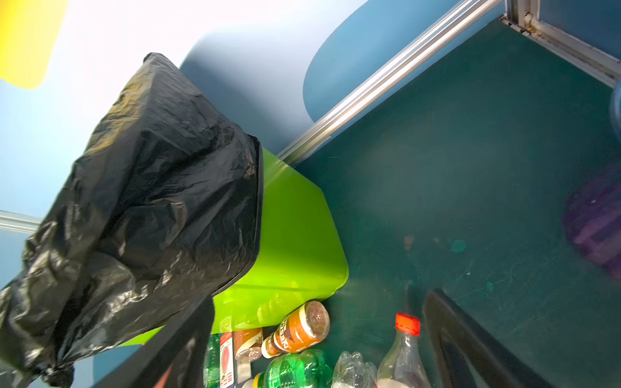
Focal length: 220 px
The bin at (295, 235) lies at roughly 33 cm from the camera.
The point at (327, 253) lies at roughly 37 cm from the camera.
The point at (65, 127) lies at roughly 44 cm from the camera.
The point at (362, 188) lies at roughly 45 cm from the camera.
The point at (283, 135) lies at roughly 54 cm from the camera.
